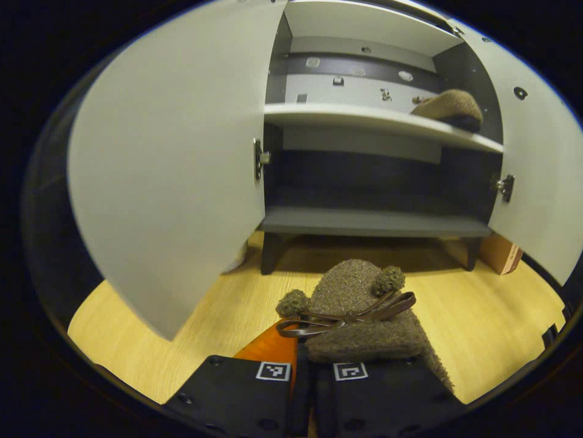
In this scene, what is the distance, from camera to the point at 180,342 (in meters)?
0.23

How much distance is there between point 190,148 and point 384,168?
577 mm

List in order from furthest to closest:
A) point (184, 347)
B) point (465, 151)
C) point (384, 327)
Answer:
1. point (465, 151)
2. point (184, 347)
3. point (384, 327)

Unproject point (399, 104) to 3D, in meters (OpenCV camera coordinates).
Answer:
(0.334, -0.425, 0.454)

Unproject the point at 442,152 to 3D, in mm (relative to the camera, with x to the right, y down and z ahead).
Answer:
(491, -259, 468)

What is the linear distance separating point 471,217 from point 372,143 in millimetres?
385

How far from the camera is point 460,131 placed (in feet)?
0.71

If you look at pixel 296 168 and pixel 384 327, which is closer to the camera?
pixel 384 327

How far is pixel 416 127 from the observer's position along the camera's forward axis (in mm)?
261

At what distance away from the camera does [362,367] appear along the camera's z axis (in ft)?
0.20

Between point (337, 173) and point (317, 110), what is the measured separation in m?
0.34

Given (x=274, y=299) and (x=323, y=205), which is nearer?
(x=274, y=299)

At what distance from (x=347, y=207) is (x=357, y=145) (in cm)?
25.1

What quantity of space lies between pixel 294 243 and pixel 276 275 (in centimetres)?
14.4

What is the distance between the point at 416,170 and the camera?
1.740 feet

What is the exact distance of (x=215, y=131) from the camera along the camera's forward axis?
0.16 metres

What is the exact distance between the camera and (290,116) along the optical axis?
1.017ft

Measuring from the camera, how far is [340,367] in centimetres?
6.4

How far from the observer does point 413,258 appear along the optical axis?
1.381ft

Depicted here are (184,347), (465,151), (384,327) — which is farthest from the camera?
(465,151)

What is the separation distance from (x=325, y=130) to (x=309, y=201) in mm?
258

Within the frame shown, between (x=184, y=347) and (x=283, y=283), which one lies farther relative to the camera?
(x=283, y=283)

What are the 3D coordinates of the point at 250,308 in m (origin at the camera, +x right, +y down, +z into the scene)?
(-0.077, 0.179, 0.311)
